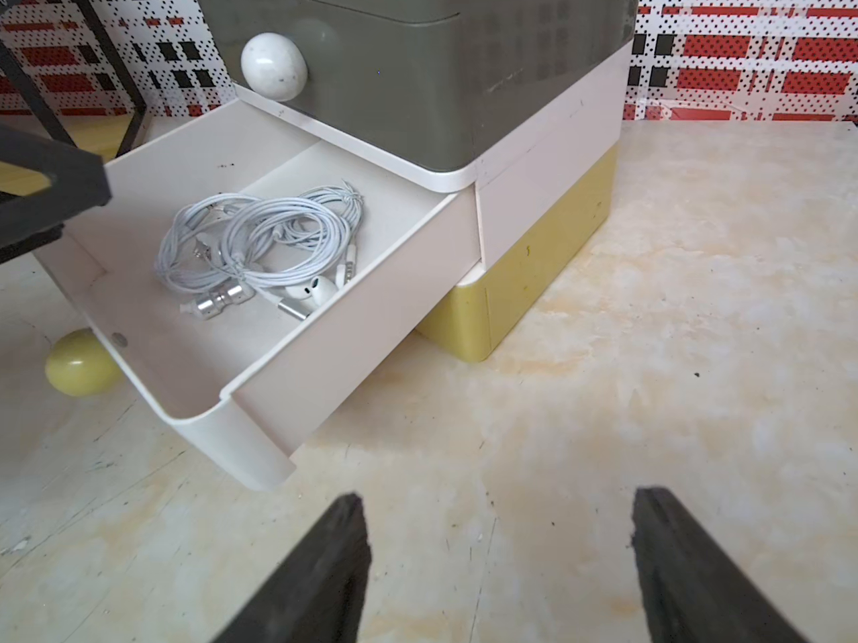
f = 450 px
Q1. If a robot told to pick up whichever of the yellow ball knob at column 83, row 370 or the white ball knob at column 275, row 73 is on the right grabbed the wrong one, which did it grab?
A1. the yellow ball knob

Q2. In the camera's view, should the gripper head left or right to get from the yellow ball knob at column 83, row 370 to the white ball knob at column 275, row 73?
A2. right

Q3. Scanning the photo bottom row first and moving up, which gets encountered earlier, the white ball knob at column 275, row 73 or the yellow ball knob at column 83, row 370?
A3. the yellow ball knob

